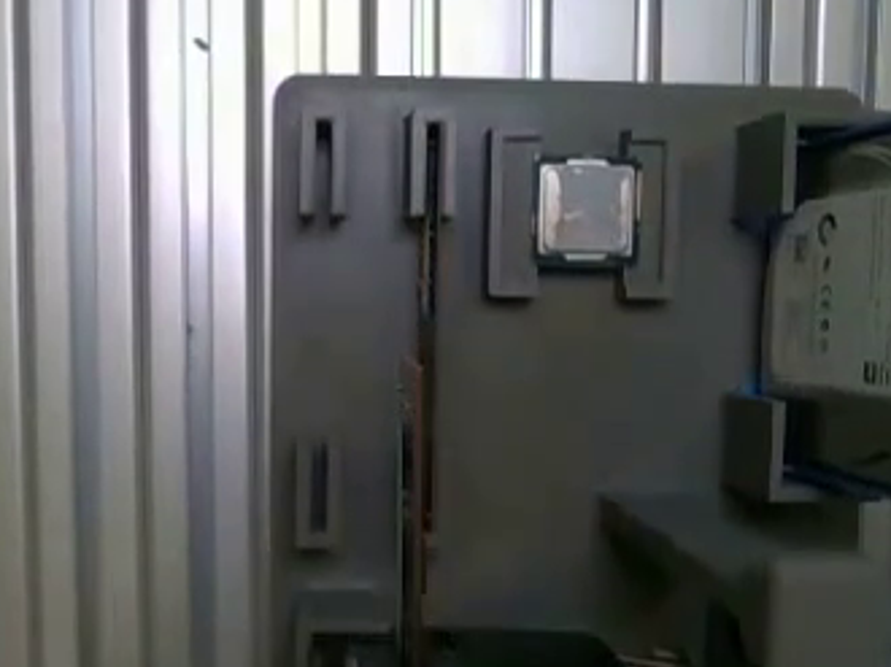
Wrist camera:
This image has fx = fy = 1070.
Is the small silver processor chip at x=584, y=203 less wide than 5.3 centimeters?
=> Yep
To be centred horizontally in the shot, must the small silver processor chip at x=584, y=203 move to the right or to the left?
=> Left
